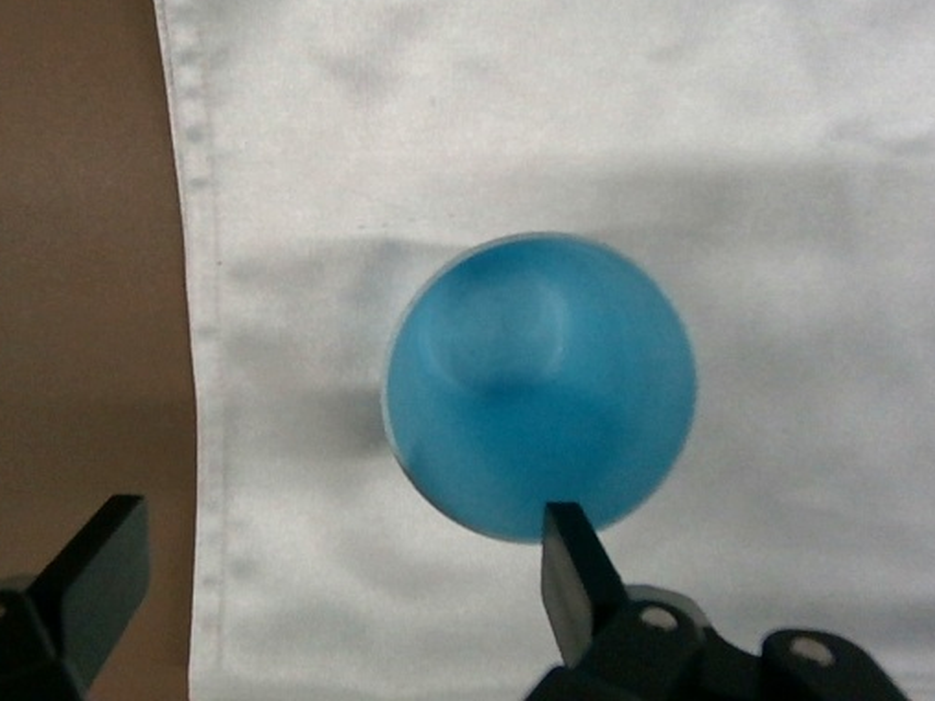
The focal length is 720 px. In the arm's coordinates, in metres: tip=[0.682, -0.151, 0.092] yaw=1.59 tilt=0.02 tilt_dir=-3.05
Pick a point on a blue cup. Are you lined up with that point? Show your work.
Blue cup: at (540, 383)
Where the gripper would land: (362, 425)
Error right in the image: about 0.063 m
Error up in the image: about 0.015 m
Image right, in the arm's axes = (cos(yaw), sin(yaw)) = (cos(1.59), sin(1.59)) = (-0.019, 1.000)
Image up, in the arm's axes = (-sin(yaw), cos(yaw)) = (-1.000, -0.019)
Move = error right * image right + error up * image up = 0.063 * (-0.019, 1.000) + 0.015 * (-1.000, -0.019) = (-0.016, 0.063) m
Goal = tip + move = (0.682, -0.151) + (-0.016, 0.063) = (0.666, -0.088) m
Length of the move = sqrt((-0.016)^2 + 0.063^2) = 0.065 m
Lined up (within 0.02 m)? 0.065 >= 0.02, so no
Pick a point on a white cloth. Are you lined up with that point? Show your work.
White cloth: at (569, 21)
Where the gripper would land: (362, 425)
Error right in the image: about 0.073 m
Error up in the image: about 0.139 m
Image right, in the arm's axes = (cos(yaw), sin(yaw)) = (cos(1.59), sin(1.59)) = (-0.019, 1.000)
Image up, in the arm's axes = (-sin(yaw), cos(yaw)) = (-1.000, -0.019)
Move = error right * image right + error up * image up = 0.073 * (-0.019, 1.000) + 0.139 * (-1.000, -0.019) = (-0.140, 0.070) m
Goal = tip + move = (0.682, -0.151) + (-0.140, 0.070) = (0.542, -0.081) m
Length of the move = sqrt((-0.140)^2 + 0.070^2) = 0.157 m
Lined up (within 0.02 m)? 0.157 >= 0.02, so no
